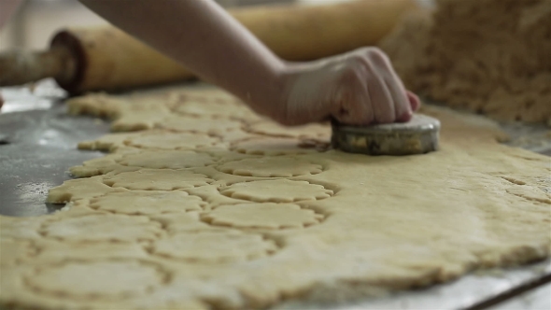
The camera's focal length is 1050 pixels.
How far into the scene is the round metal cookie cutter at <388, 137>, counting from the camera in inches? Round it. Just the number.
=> 30
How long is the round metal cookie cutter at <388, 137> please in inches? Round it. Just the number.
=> 3
